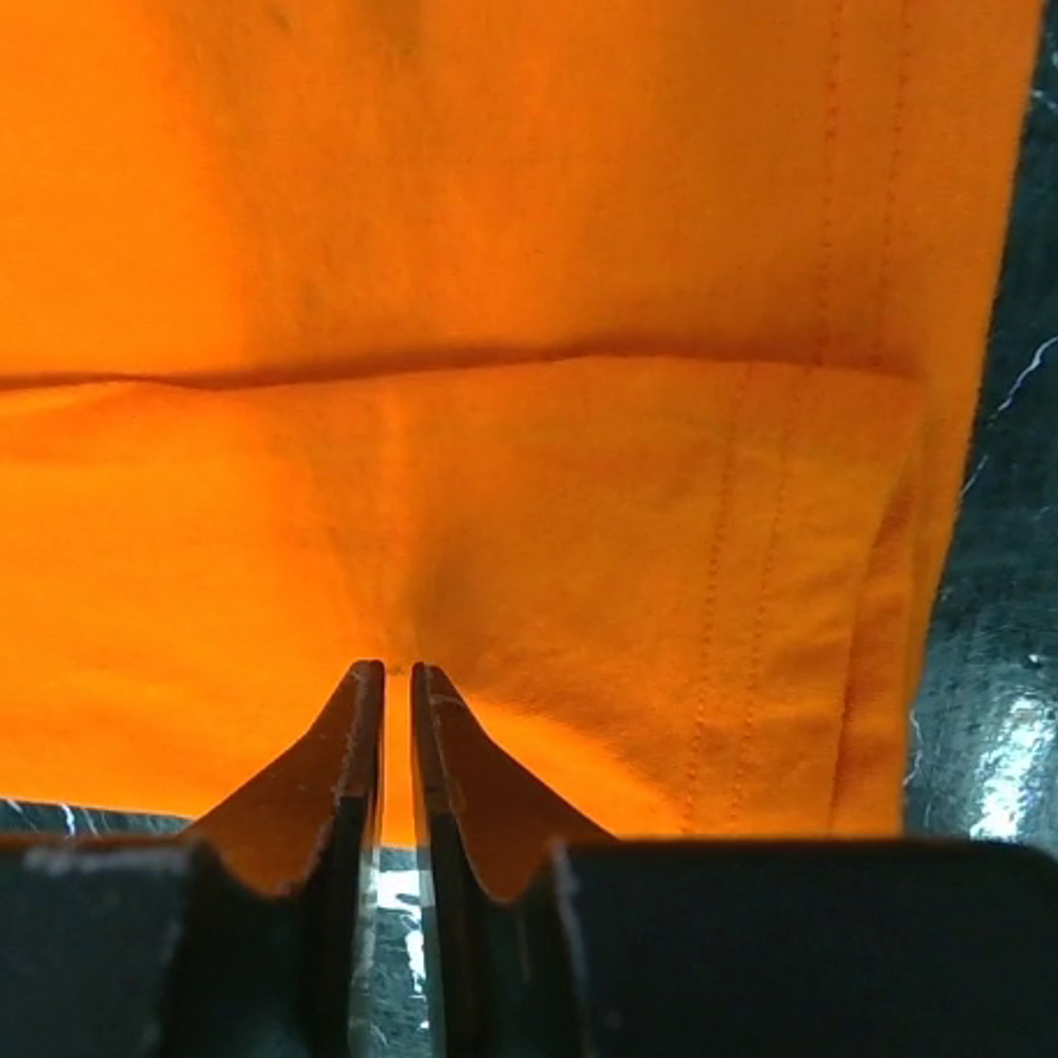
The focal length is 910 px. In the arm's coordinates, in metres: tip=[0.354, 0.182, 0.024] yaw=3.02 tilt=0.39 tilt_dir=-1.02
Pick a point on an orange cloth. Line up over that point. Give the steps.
Orange cloth: pixel (471, 311)
Where the gripper would land: (406, 654)
Offset right in the picture ≈ 0.009 m
Offset up in the picture ≈ 0.060 m
Picture right, in the arm's axes = (cos(yaw), sin(yaw)) = (cos(3.02), sin(3.02)) = (-0.993, 0.121)
Picture up, in the arm's axes = (-sin(yaw), cos(yaw)) = (-0.121, -0.993)
Move = offset right × picture right + offset up × picture up = 0.009 × (-0.993, 0.121) + 0.060 × (-0.121, -0.993) = (-0.016, -0.058) m
Target = tip + move = (0.354, 0.182) + (-0.016, -0.058) = (0.338, 0.124) m
Length of the move = √((-0.016)² + (-0.058)²) = 0.060 m
Lined up before the move (within 0.02 m)? 0.060 ≥ 0.02, so no
